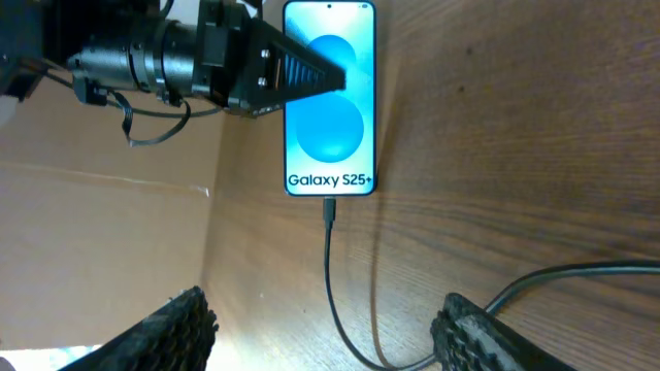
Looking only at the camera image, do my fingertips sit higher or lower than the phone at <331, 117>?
lower

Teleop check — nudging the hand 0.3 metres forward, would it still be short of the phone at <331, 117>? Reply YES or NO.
NO

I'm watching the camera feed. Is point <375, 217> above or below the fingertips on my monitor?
above

